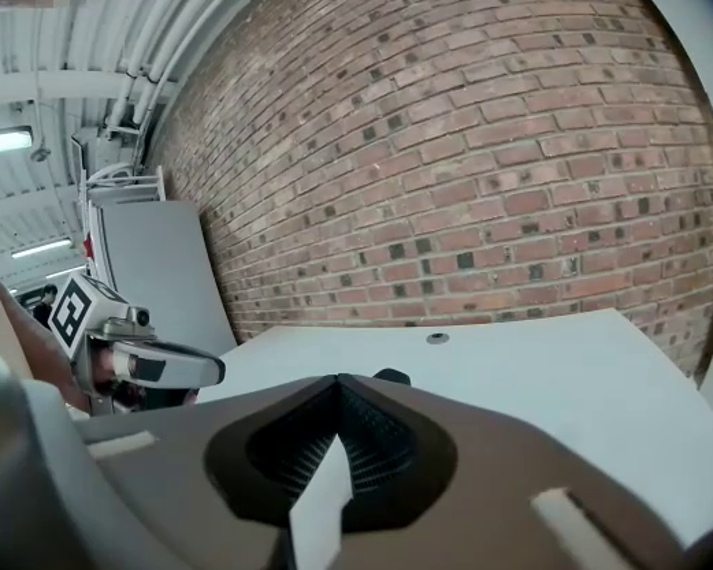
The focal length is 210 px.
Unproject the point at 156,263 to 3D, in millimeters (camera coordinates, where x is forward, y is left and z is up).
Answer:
(725, 940, 95)

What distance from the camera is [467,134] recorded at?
0.409 metres

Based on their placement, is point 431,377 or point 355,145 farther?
point 355,145

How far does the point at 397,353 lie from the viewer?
0.501 metres

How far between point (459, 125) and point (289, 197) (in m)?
0.586

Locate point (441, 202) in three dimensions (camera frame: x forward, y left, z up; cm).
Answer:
(49.2, -22.1, 20.9)

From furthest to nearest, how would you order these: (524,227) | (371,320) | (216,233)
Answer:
(216,233), (371,320), (524,227)

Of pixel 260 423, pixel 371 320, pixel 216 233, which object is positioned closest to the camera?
pixel 260 423

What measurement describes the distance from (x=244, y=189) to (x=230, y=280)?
1.700ft

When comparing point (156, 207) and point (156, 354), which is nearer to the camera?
point (156, 354)

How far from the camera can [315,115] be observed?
55.2 cm

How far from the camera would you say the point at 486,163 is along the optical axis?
414 mm

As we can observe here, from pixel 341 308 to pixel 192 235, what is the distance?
890mm

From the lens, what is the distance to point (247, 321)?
1065 mm

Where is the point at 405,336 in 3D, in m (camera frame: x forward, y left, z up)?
(0.566, -0.138, -0.146)

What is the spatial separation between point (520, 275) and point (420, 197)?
1.076 feet

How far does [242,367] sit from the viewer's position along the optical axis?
23.23 inches

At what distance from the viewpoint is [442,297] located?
1.847 feet

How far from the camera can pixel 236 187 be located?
811 mm

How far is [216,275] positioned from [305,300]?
2.349 ft

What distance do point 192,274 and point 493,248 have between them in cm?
125.6

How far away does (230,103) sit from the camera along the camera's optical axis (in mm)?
682
